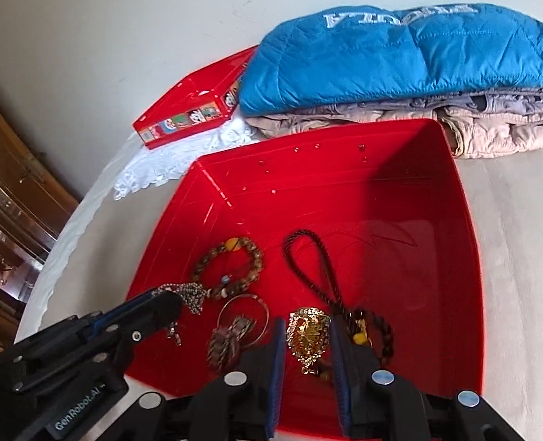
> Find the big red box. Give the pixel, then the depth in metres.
(469,233), 0.125 metres
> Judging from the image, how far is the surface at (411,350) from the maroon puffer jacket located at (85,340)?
maroon puffer jacket not found
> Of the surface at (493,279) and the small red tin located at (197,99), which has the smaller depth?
the surface at (493,279)
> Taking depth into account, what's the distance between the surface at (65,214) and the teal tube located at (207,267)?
no teal tube visible
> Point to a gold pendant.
(308,337)
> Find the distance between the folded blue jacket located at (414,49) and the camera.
0.245 metres
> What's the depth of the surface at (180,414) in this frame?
0.063 metres
